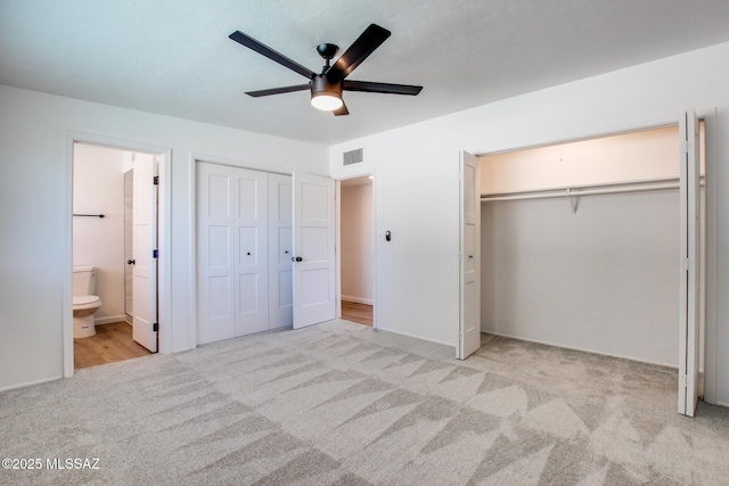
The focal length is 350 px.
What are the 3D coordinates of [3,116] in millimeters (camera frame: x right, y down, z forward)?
(-2894, -1015, 2801)

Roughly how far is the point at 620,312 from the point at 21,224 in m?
5.38

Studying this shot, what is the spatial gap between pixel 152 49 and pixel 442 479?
3127 mm

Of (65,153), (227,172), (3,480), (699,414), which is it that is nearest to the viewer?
(3,480)

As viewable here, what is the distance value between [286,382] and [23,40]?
2.93 m

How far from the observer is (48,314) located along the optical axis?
118 inches

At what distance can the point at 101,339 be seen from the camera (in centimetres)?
421

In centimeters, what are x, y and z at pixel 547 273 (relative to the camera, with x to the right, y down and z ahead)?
(201, 34, 384)

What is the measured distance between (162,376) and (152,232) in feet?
4.99

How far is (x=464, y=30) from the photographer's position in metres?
2.16

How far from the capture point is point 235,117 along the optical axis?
371 centimetres

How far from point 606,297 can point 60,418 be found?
462 centimetres

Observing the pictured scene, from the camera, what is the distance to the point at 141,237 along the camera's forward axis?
3963 mm

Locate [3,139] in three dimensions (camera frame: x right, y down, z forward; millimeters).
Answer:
(-2888, -830, 2795)

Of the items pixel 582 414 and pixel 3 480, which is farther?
pixel 582 414

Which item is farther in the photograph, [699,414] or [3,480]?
[699,414]

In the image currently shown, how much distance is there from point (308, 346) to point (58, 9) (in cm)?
321

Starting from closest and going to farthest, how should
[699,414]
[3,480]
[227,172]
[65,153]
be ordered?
[3,480] → [699,414] → [65,153] → [227,172]

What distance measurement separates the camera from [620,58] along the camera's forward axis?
8.34 ft

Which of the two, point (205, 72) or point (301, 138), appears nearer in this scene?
point (205, 72)

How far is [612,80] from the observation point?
2.76m

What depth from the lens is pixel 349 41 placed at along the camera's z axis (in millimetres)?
2250

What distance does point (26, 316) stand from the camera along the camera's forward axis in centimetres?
290
